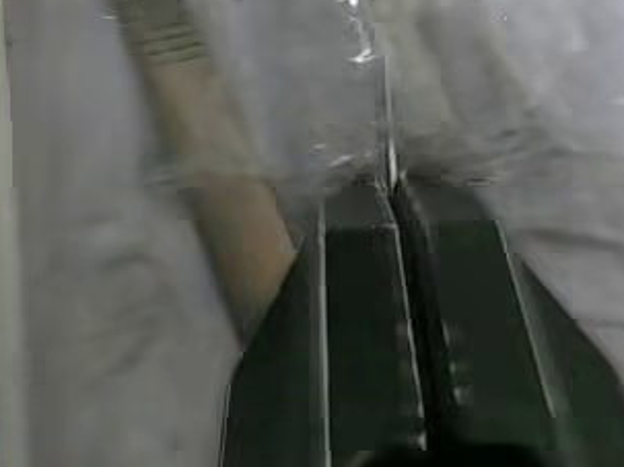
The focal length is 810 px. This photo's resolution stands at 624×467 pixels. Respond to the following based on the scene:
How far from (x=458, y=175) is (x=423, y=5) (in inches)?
1.02

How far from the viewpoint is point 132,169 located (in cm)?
10.5

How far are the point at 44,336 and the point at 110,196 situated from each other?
19 millimetres

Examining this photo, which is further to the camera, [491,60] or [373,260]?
[491,60]

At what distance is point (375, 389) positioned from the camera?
0.063 metres

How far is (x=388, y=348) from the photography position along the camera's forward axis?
0.066m

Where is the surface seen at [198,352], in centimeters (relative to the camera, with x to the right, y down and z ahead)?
(-1.4, 1.4, 9.8)

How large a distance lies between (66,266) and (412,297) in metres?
0.047

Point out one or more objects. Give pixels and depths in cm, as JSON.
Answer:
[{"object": "flat ridged handle", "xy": [169, 54], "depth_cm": 11.0}]

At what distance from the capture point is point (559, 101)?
0.352 feet

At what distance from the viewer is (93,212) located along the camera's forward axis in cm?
10.4

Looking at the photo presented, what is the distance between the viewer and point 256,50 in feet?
0.362

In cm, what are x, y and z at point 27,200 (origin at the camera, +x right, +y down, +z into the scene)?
(-3.7, -0.4, 10.5)

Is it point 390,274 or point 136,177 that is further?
point 136,177

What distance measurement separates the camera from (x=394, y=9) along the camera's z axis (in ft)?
0.367

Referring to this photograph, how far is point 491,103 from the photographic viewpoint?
0.352ft
